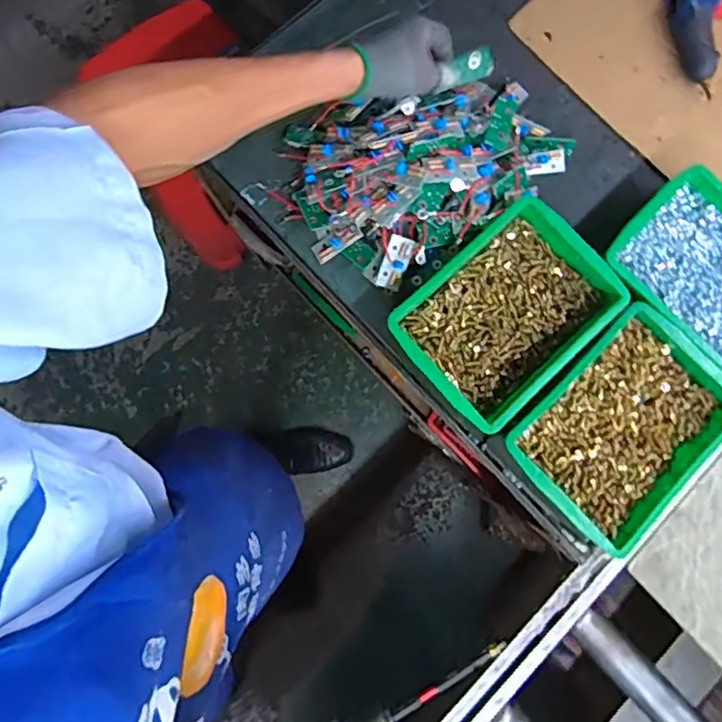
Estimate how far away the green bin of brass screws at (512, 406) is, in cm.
71.3
